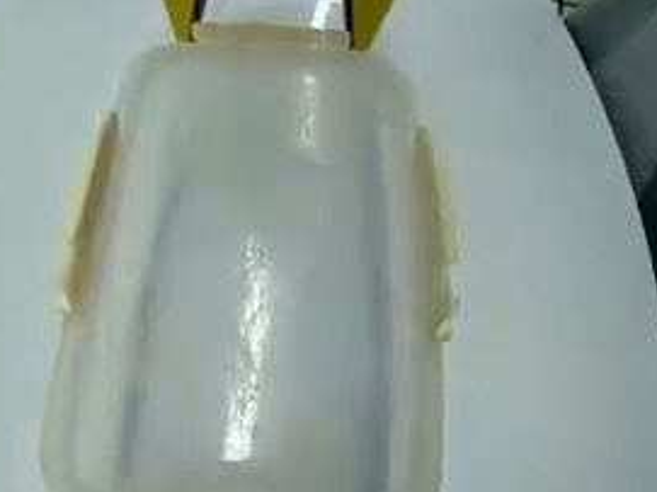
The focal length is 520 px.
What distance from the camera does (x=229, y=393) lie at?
0.187 m

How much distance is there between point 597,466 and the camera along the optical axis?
0.669 ft

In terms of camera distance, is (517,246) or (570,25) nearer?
(517,246)

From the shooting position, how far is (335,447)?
18.0 cm

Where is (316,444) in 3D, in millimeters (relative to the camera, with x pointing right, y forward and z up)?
(-3, 180, -73)

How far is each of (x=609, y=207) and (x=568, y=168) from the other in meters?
0.034

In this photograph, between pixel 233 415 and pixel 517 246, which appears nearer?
pixel 233 415

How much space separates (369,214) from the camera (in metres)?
0.237

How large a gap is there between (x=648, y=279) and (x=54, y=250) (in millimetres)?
328

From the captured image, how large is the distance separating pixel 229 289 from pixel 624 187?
0.256 metres

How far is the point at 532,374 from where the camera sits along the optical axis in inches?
8.79

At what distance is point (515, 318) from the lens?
23.7 cm

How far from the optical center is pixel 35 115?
0.278 meters

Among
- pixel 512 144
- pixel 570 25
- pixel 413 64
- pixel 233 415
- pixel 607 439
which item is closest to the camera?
pixel 233 415

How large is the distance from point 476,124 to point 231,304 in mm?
188

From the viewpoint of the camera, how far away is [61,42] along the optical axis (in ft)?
1.038

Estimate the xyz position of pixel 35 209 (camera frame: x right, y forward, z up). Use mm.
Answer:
(-154, 242, 24)

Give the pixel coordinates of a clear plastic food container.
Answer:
[250, 304]
